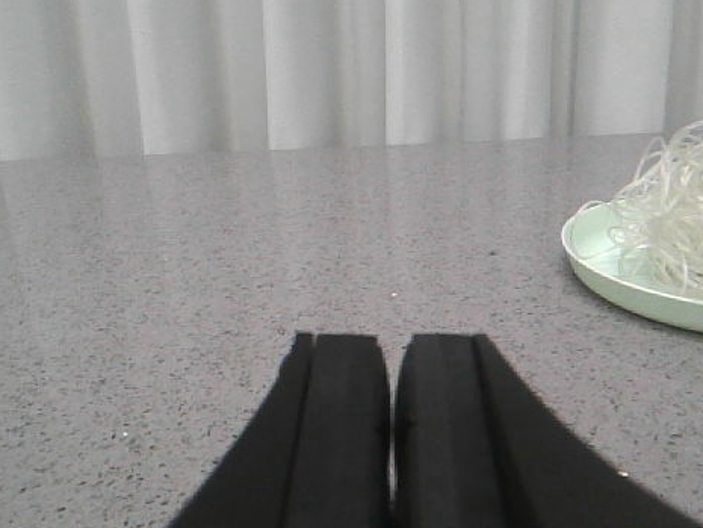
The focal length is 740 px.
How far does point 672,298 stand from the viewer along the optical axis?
347mm

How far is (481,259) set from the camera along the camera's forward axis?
465mm

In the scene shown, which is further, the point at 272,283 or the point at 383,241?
the point at 383,241

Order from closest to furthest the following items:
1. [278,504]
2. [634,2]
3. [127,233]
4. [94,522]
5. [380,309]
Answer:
[278,504] → [94,522] → [380,309] → [127,233] → [634,2]

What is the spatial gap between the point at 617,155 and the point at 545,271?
12.47 inches

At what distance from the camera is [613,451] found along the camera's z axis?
279mm

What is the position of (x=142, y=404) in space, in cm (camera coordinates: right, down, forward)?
(-8.9, 6.0, 33.2)

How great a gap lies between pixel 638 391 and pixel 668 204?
4.36 inches

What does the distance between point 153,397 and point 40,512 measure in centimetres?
7.5

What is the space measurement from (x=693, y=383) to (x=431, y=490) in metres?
0.27

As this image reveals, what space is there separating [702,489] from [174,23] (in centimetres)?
67.0

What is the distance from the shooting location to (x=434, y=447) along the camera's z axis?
9.0 cm

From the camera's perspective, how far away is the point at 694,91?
2.601ft

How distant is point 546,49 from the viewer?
75.9 centimetres

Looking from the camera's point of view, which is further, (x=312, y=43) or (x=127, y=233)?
(x=312, y=43)

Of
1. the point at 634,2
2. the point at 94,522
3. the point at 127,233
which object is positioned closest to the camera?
the point at 94,522

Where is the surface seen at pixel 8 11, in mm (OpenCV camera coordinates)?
(-342, -253, 753)

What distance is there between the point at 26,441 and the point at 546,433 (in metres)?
0.28

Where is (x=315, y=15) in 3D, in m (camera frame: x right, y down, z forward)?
(-0.038, -0.257, 0.757)

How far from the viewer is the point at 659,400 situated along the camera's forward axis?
12.13 inches

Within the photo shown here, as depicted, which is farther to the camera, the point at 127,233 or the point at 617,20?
the point at 617,20

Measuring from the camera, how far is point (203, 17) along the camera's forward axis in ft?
2.51

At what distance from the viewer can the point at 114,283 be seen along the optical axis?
46.5 cm
